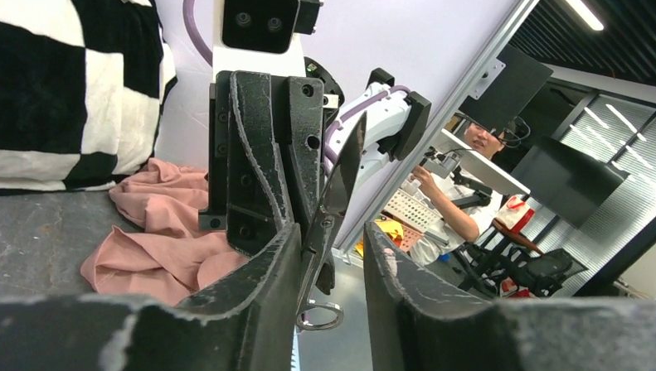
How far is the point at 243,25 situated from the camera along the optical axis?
21.0 cm

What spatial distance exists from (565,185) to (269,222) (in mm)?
4663

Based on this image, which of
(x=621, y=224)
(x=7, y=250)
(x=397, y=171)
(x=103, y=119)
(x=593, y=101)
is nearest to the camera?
(x=7, y=250)

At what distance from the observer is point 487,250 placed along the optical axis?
371.3 cm

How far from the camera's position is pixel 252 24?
0.210 metres

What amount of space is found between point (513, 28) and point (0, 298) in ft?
3.179

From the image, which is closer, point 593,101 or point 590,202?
point 590,202

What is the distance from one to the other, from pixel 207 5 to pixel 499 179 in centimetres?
90.0

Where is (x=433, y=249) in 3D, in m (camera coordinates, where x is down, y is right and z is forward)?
(0.248, 0.407, 1.377)

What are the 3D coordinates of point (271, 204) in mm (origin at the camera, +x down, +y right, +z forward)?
(9, -27, 170)

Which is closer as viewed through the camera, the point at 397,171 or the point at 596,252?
the point at 397,171

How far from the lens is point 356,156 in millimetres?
126

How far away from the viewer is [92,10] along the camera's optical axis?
1.721ft

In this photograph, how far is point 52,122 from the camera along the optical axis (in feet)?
1.582

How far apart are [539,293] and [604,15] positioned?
2.645m

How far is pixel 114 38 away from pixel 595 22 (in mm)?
4128

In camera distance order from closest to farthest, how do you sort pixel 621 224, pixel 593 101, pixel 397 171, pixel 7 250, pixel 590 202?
pixel 7 250, pixel 397 171, pixel 621 224, pixel 590 202, pixel 593 101

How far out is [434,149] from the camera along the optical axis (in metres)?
1.112

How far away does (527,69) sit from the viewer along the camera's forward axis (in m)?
0.913

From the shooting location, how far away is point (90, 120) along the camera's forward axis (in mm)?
521

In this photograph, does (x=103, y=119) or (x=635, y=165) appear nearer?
(x=103, y=119)

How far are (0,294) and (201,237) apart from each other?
263 mm

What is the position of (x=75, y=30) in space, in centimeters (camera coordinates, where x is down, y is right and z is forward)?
(-21.6, -35.0, 49.9)
